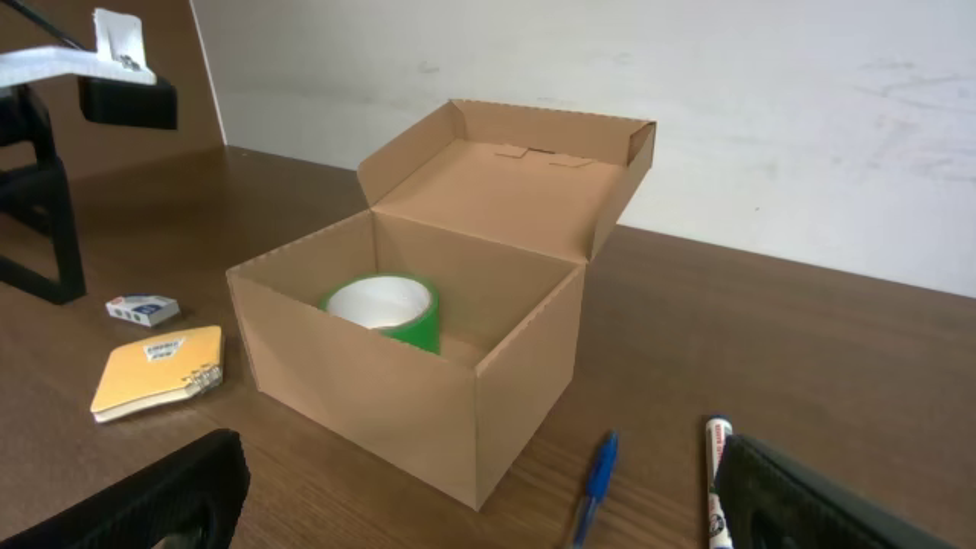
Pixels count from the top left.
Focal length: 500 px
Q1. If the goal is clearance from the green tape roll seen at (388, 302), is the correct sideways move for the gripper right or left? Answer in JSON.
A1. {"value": "right"}

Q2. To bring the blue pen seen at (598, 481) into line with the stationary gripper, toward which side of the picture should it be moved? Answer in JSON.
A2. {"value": "left"}

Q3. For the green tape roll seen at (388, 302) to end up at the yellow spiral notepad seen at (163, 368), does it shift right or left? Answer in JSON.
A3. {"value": "left"}

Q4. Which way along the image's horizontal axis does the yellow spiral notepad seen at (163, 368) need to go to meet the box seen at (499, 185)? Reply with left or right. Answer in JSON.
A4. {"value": "right"}

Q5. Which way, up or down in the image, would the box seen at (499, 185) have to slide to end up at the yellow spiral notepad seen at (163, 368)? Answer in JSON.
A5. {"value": "down"}

